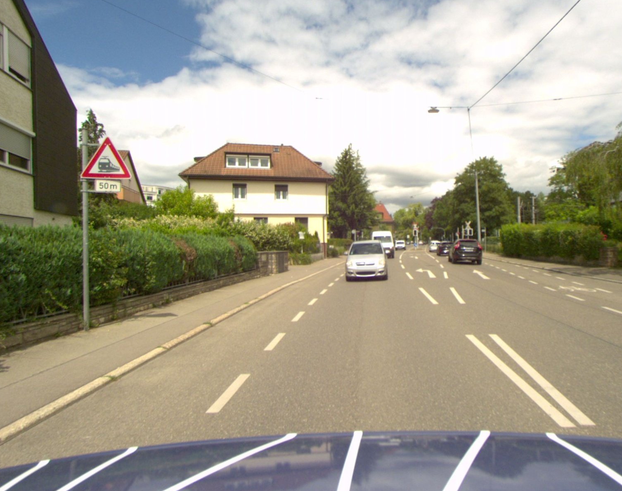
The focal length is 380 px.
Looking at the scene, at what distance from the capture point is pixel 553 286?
12.4 metres

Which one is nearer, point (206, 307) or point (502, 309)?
point (502, 309)

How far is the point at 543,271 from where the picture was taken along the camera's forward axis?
18.5 m

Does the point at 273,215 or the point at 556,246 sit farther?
the point at 273,215

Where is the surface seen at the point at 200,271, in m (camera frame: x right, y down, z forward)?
(-3.16, 0.77, 11.64)

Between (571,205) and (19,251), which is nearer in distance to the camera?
(19,251)

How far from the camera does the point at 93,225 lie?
2220 cm

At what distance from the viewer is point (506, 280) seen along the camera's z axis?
1414cm

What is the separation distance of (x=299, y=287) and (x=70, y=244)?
8.32 meters

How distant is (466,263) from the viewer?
978 inches

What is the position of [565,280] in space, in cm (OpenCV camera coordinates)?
(1057, 144, 1426)

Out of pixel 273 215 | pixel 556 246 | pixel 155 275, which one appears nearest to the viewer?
pixel 155 275

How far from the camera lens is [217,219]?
2434 cm

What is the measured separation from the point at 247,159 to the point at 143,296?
25603 mm

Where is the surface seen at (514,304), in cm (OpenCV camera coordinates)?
(511, 146, 878)

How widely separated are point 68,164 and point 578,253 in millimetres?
23896

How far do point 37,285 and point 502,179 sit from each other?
249 feet

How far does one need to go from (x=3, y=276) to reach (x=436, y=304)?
27.2 feet

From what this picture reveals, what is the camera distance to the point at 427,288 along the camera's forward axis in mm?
12260

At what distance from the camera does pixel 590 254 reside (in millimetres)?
17253

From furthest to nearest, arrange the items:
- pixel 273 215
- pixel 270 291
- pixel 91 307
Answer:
pixel 273 215
pixel 270 291
pixel 91 307

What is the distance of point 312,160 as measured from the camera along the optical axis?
35.3 m

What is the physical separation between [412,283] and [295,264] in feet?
42.0
